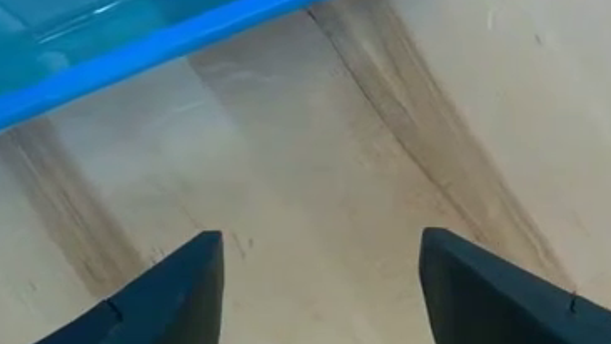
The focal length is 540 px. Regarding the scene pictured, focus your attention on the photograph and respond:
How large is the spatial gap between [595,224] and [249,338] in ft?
0.35

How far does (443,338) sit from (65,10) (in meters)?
0.13

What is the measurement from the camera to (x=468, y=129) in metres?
0.16

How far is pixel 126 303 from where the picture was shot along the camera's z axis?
0.07 meters

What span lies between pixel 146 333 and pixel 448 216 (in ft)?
0.37

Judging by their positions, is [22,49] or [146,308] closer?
[146,308]

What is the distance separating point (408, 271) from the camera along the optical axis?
0.16 metres

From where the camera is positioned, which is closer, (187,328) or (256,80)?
(187,328)

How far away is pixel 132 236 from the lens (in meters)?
0.16

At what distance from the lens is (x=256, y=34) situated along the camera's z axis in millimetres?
156

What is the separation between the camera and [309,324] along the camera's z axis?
161 mm

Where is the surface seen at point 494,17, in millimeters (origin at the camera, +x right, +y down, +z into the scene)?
(54, -44, 158)

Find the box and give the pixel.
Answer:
(85, 52)

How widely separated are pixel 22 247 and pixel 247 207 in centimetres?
6.8

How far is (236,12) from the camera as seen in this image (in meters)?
0.13

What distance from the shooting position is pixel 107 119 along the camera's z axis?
0.16m

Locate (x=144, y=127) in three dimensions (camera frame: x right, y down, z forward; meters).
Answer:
(-0.047, -0.013, 0.157)
